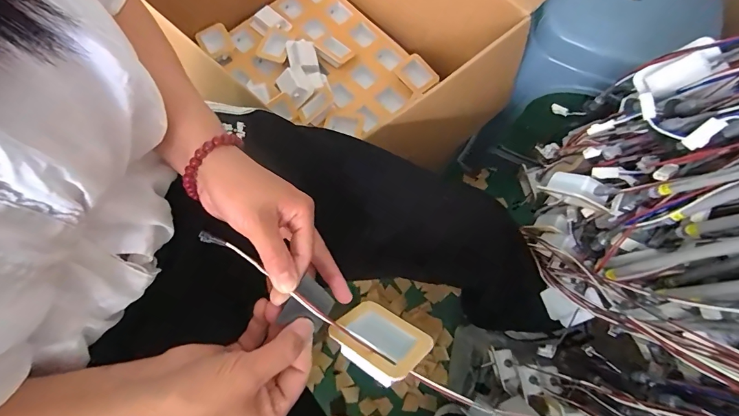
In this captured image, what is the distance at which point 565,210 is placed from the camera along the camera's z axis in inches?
21.46

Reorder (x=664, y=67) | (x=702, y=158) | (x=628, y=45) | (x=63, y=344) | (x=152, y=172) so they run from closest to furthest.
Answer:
(x=63, y=344), (x=152, y=172), (x=702, y=158), (x=664, y=67), (x=628, y=45)

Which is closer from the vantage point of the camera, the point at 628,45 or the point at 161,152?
the point at 161,152

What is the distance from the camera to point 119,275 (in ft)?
0.958

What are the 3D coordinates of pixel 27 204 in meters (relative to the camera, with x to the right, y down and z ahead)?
(-0.178, -0.002, 0.200)

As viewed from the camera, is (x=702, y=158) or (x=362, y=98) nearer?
(x=702, y=158)

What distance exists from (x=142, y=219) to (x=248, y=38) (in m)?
0.689

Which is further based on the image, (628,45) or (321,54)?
(321,54)

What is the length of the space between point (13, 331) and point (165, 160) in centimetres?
16.1

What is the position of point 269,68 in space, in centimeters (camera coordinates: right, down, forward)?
(-22.1, -30.8, 84.9)

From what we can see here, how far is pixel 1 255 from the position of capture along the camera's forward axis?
19.3 centimetres

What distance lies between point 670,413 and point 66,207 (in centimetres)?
56.8

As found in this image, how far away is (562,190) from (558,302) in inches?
6.27

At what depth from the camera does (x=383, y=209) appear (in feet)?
1.469

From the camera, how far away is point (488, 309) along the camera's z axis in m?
0.756

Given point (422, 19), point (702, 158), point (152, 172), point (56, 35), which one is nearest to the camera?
point (56, 35)

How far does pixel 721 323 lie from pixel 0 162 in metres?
0.510

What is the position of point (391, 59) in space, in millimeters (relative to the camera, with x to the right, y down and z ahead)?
(47, -323, 837)

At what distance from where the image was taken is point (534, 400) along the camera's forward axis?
1.859 feet

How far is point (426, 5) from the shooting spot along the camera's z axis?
727mm

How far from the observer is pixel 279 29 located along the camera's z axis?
0.816 metres

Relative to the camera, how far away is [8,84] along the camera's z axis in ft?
0.601

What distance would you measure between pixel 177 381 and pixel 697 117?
48.6 centimetres
